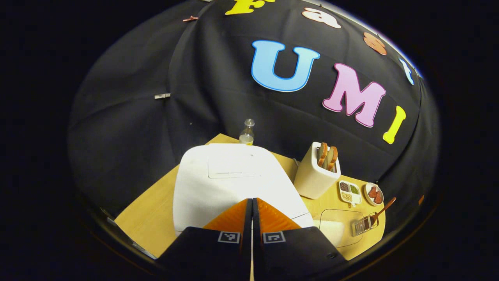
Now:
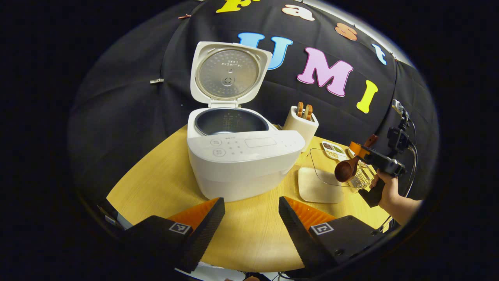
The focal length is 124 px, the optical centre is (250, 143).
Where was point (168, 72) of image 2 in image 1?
[174, 86]
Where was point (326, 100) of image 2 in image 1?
[353, 131]
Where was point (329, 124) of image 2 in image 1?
[351, 156]
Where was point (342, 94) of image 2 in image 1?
[371, 124]
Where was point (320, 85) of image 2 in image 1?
[348, 113]
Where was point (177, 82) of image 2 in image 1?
[185, 98]
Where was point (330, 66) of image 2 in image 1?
[361, 89]
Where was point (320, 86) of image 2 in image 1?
[348, 114]
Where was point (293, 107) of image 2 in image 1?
[314, 146]
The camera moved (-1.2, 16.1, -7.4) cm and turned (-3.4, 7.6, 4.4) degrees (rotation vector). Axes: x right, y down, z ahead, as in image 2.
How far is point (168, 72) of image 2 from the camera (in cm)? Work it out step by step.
In image 1: (174, 86)
Lens distortion: too large to triangulate
Estimated depth ≈ 56.7 cm
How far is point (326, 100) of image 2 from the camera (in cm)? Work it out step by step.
In image 1: (353, 131)
Lens distortion: too large to triangulate
Estimated depth ≈ 61.8 cm
